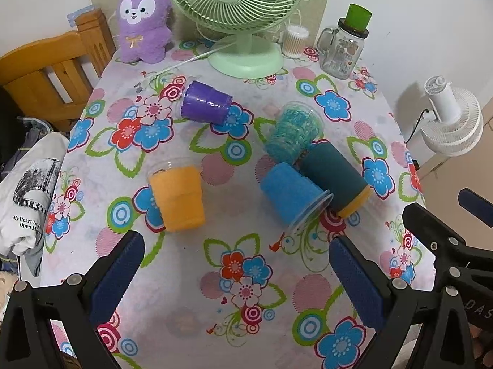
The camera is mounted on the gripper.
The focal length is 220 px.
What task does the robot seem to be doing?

It seems to be getting ready to pick up or sort the cups on the table.

Estimate how far the orange cup at pixel (178,197) lies from the light blue cup at pixel (292,193) in the physical scene.

about 13.6 cm

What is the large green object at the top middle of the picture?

It is an electric fan with a pale green base.

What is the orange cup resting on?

The flowered tablecloth

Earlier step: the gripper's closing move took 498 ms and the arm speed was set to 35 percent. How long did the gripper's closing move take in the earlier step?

The gripper's closing move took 498 ms.

